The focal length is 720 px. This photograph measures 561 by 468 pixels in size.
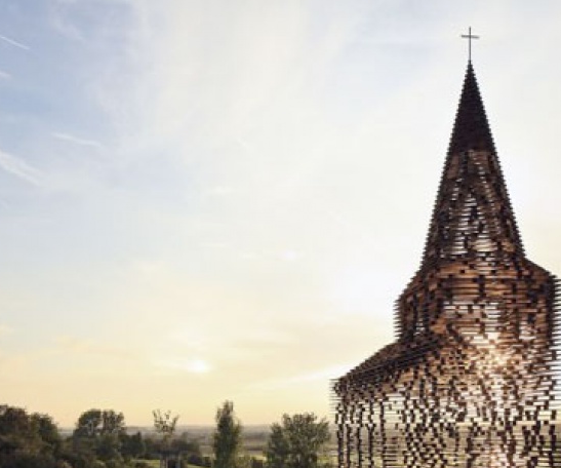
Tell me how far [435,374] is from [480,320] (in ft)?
6.49

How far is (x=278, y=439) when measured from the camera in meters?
53.6

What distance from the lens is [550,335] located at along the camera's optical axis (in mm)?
19448

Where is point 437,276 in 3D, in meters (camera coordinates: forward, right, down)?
(20.00, 4.35, 1.19)

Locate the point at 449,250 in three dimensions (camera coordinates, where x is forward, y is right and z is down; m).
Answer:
(20.74, 4.86, 0.49)

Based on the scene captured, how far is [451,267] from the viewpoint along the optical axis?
20.2 meters

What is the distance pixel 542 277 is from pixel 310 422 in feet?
115

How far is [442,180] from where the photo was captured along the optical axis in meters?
22.4

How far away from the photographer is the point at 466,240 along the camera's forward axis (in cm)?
2067

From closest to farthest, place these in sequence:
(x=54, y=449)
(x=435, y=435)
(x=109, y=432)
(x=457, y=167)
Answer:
(x=435, y=435), (x=457, y=167), (x=54, y=449), (x=109, y=432)

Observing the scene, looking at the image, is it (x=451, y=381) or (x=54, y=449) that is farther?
(x=54, y=449)

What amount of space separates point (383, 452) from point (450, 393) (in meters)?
2.59

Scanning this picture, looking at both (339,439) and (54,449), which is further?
(54,449)

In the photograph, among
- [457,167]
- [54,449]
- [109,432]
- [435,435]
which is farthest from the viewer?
[109,432]

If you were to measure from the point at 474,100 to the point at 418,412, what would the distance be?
1026 centimetres

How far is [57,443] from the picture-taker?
4777 cm

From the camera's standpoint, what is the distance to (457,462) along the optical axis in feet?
59.6

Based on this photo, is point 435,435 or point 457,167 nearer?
point 435,435

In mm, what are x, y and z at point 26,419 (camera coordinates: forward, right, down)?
(48012, -17310, 12600)

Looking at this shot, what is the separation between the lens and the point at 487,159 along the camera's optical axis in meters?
21.9

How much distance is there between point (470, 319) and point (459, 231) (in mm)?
2871

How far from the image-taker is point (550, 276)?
19910 millimetres

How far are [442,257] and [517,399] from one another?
4.41m
